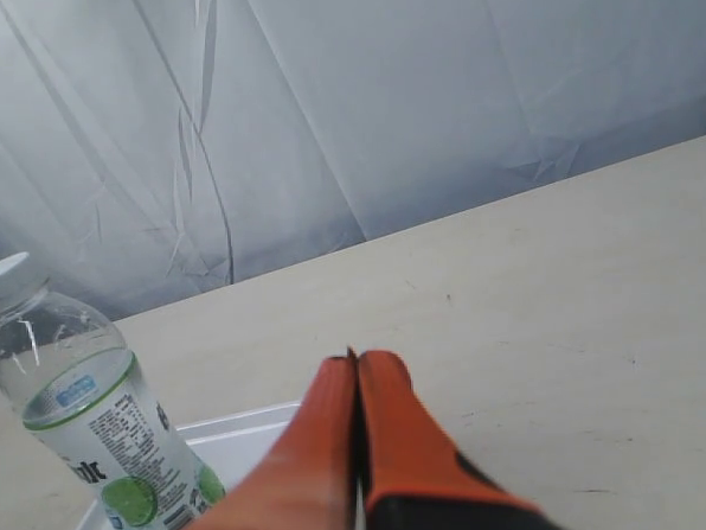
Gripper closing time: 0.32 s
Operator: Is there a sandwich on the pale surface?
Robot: No, there isn't.
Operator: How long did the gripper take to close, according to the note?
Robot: 0.32 s
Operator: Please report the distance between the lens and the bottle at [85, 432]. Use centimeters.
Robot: 33.6
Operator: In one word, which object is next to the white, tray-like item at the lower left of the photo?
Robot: Bottle
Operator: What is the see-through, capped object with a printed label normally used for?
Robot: It is used for holding liquid, such as a drink.
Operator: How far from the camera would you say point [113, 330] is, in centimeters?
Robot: 36.2
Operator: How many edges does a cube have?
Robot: Twelve edges
